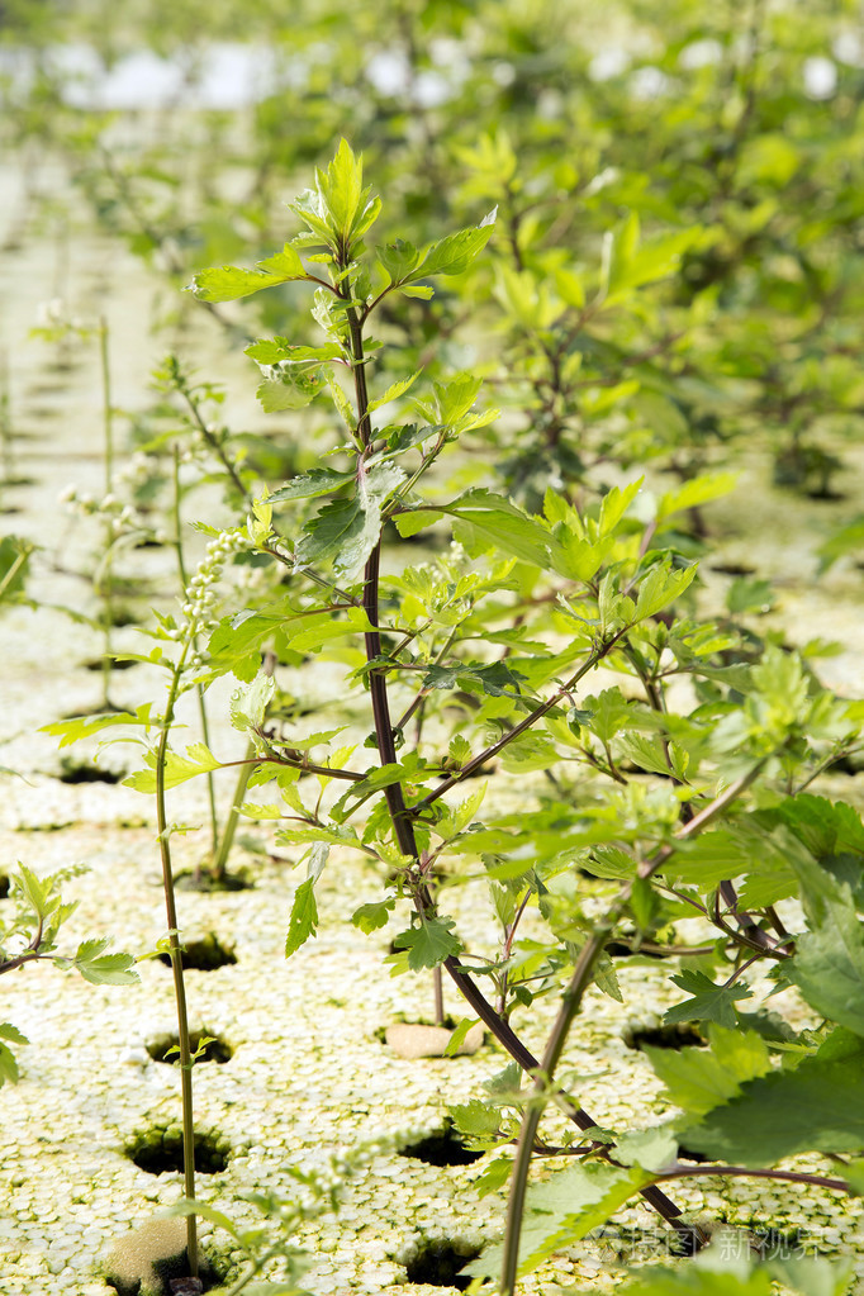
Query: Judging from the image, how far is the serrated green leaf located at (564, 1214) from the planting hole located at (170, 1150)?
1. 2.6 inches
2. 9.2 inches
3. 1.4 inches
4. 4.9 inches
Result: 2
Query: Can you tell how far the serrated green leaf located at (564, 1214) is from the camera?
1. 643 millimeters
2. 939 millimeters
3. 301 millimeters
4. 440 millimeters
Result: 1
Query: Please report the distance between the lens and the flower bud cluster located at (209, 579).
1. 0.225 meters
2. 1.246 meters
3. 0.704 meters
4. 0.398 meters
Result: 3
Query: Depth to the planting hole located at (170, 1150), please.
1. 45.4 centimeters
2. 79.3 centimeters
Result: 2
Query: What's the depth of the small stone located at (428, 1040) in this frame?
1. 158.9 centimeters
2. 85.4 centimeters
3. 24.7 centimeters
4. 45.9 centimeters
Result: 2
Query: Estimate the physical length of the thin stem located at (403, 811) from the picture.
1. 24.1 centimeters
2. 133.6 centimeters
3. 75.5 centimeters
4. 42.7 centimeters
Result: 4
